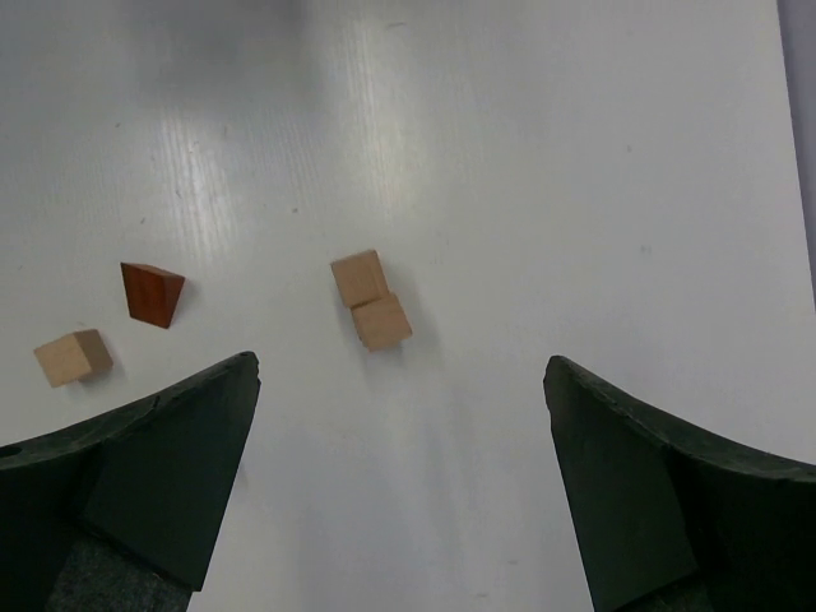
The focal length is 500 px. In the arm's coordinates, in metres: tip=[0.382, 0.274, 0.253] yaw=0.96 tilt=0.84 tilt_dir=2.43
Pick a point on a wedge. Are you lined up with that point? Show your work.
Wedge: at (154, 293)
Spot straight below the gripper: (383, 321)
Offset right in the picture ≈ -0.157 m
Offset up in the picture ≈ 0.017 m
Picture right, in the arm's axes = (cos(yaw), sin(yaw)) = (cos(0.96), sin(0.96)) = (0.574, 0.819)
Picture up, in the arm's axes = (-sin(yaw), cos(yaw)) = (-0.819, 0.574)
Move = offset right × picture right + offset up × picture up = -0.157 × (0.574, 0.819) + 0.017 × (-0.819, 0.574) = (-0.104, -0.119) m
New position = tip + move = (0.382, 0.274) + (-0.104, -0.119) = (0.278, 0.155) m
Distance to move = √((-0.104)² + (-0.119)²) = 0.158 m
Lined up (within 0.02 m)? 0.158 ≥ 0.02, so no
